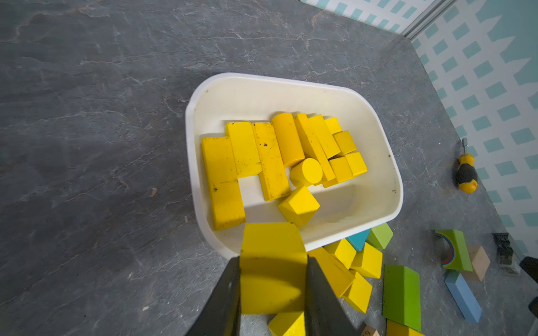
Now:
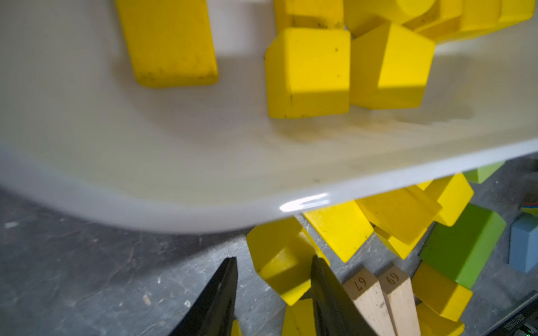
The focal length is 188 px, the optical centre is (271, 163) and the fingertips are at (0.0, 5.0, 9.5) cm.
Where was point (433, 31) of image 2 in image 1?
[326, 184]
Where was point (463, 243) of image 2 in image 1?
[399, 294]
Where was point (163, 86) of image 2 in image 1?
[226, 228]
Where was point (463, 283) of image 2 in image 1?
[411, 326]
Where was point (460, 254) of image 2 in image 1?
[400, 302]
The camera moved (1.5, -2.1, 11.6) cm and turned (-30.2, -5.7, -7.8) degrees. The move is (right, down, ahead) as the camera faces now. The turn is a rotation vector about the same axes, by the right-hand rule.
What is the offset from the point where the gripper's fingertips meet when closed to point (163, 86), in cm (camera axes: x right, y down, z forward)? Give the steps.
In image 1: (226, 228)
Lens distortion: small
Without the rotation = (226, 228) rotated by (30.2, 5.7, 7.8) degrees = (245, 121)
Disparity in x = 245 - 163 = 82 px
Pixels from centre = 245 - 271 = -26 px
Depth = (focal length * move right - pixels from centre * move ahead) / disparity = (188 * 1.5 - (-26) * 11.6) / 82 = (282 - (-301.6)) / 82 = 583.6 / 82 = 7.1 cm
Right of the camera ~ -4.1 cm
Down from the camera ~ -2.7 cm
Offset = (right, down, depth) - fingertips = (-4.1, -2.7, 7.1) - (0.0, 5.0, 9.5) = (-4.1, -7.7, -2.4) cm
If I closed now, would that point be between the fingertips? no
